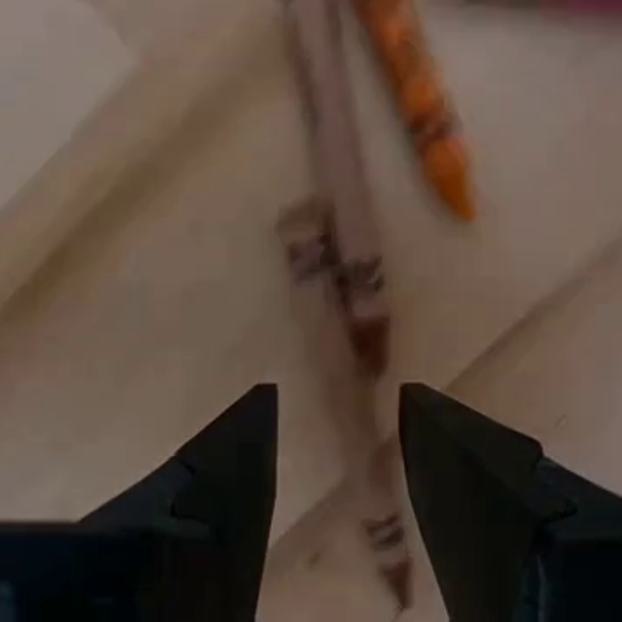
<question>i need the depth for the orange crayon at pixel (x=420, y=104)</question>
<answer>11.0cm</answer>
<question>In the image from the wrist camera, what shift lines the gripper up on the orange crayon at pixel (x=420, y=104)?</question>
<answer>1.4cm to the right and 5.7cm up</answer>
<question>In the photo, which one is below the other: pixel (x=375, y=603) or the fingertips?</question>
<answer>pixel (x=375, y=603)</answer>
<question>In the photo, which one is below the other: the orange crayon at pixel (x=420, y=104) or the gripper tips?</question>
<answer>the gripper tips</answer>
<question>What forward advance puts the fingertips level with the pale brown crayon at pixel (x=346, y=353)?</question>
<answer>1.5cm</answer>
